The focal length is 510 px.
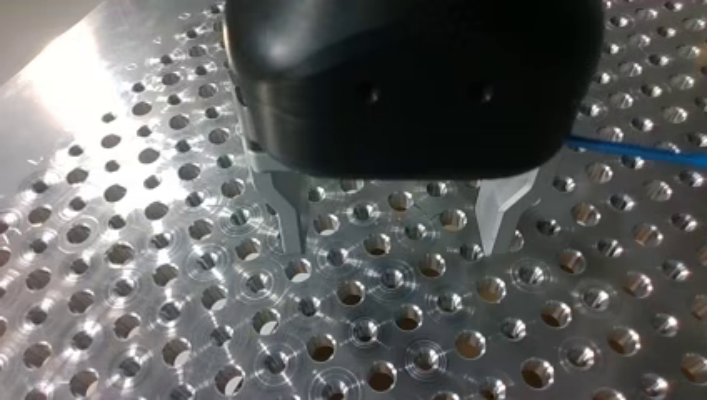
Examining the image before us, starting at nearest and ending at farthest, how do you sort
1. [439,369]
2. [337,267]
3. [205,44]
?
[439,369] < [337,267] < [205,44]

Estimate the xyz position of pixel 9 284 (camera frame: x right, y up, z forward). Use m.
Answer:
(-0.121, -0.024, 0.175)

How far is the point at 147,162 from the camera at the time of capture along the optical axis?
0.661 feet

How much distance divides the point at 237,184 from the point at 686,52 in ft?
0.645

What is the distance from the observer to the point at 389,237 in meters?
0.176

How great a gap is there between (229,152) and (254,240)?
1.71 inches

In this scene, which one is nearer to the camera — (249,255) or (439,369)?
(439,369)

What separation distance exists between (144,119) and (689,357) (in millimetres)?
215

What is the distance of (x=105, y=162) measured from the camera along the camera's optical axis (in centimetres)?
20.3

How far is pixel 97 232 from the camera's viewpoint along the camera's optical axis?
18.5 cm

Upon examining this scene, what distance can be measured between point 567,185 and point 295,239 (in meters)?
0.100

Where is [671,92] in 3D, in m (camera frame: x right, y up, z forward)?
(0.125, 0.049, 0.203)

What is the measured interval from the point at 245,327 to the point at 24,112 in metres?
0.150

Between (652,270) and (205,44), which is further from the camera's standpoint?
(205,44)

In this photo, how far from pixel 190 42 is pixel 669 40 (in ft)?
0.707

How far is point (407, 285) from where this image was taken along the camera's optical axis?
16.5 cm

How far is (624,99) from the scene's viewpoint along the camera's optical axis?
20.4 cm

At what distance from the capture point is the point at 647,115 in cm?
19.7

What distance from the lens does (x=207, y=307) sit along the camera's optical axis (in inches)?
6.55

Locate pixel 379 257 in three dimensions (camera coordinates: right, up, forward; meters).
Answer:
(0.007, -0.014, 0.172)

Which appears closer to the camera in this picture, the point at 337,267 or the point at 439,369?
the point at 439,369

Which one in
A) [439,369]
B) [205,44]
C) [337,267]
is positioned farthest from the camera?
[205,44]

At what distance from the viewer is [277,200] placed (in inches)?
5.54
